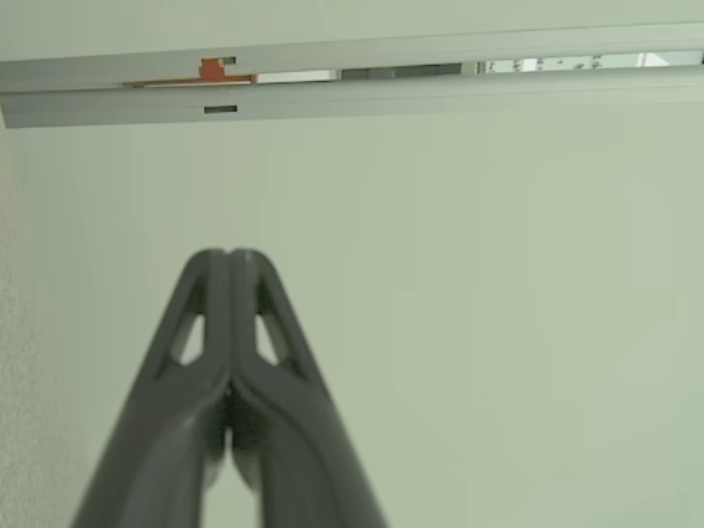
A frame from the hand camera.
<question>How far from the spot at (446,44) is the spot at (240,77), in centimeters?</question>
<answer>around 20.9 centimeters</answer>
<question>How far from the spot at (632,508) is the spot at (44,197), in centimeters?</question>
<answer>around 100.3 centimeters</answer>
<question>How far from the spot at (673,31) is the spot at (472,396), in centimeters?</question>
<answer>around 52.0 centimeters</answer>
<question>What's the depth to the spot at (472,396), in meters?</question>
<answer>around 1.046 meters</answer>
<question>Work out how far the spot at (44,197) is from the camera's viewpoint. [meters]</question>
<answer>around 0.776 meters</answer>
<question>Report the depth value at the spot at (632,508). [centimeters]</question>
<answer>around 122.2 centimeters</answer>
